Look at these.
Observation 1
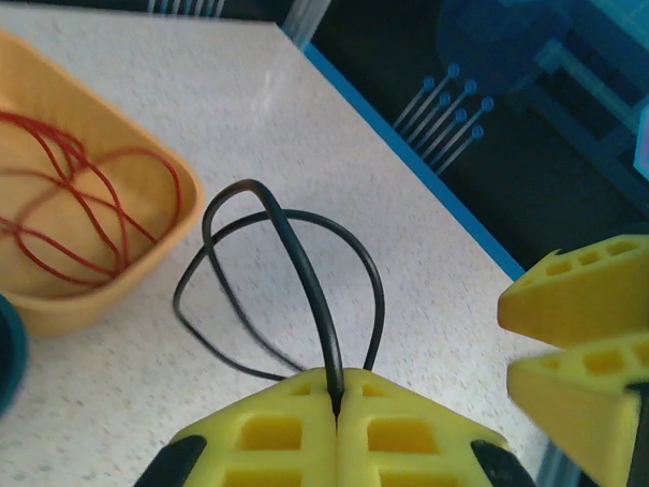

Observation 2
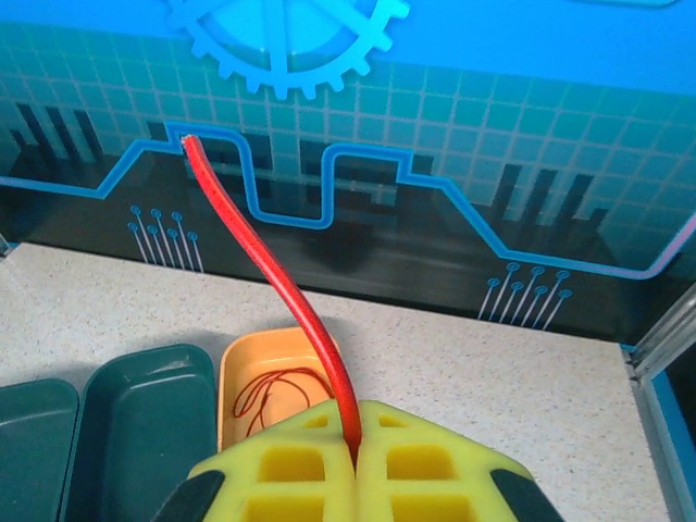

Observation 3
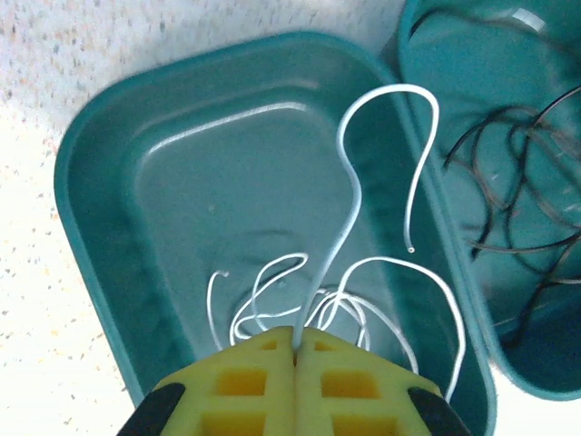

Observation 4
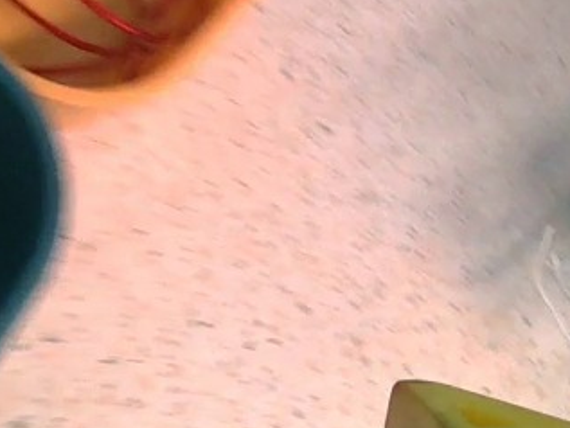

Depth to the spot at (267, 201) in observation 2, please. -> It's about 63.7 cm away.
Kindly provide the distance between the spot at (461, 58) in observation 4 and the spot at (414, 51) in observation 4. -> Roughly 3.4 cm.
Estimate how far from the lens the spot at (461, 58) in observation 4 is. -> I'd say 40.3 cm.
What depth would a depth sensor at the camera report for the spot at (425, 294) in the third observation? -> The depth is 20.6 cm.
